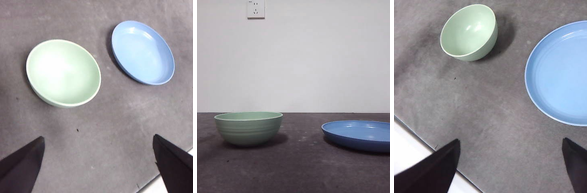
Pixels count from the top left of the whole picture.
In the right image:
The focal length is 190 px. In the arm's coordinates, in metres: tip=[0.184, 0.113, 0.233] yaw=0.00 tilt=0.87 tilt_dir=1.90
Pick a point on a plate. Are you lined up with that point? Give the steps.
Plate: at (584, 73)
Going straight down, the gripper lands at: (559, 171)
Offset right in the image ≈ 0.064 m
Offset up in the image ≈ 0.165 m
Image right, in the arm's axes = (cos(yaw), sin(yaw)) = (cos(0.00), sin(0.00)) = (1.000, 0.000)
Image up, in the arm's axes = (-sin(yaw), cos(yaw)) = (0.000, 1.000)
Move = offset right × image right + offset up × image up = 0.064 × (1.000, 0.000) + 0.165 × (0.000, 1.000) = (0.064, 0.165) m
Target = tip + move = (0.184, 0.113) + (0.064, 0.165) = (0.248, 0.278) m
Length of the move = √(0.064² + 0.165²) = 0.177 m
Lined up (within 0.02 m)? 0.177 ≥ 0.02, so no
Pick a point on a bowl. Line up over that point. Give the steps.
Bowl: at (469, 32)
Going straight down, the gripper lands at: (559, 171)
Offset right in the image ≈ -0.180 m
Offset up in the image ≈ 0.322 m
Image right, in the arm's axes = (cos(yaw), sin(yaw)) = (cos(0.00), sin(0.00)) = (1.000, 0.000)
Image up, in the arm's axes = (-sin(yaw), cos(yaw)) = (0.000, 1.000)
Move = offset right × image right + offset up × image up = -0.180 × (1.000, 0.000) + 0.322 × (0.000, 1.000) = (-0.180, 0.322) m
Target = tip + move = (0.184, 0.113) + (-0.180, 0.322) = (0.004, 0.435) m
Length of the move = √((-0.180)² + 0.322²) = 0.369 m
Lined up before the move (within 0.02 m)? 0.369 ≥ 0.02, so no
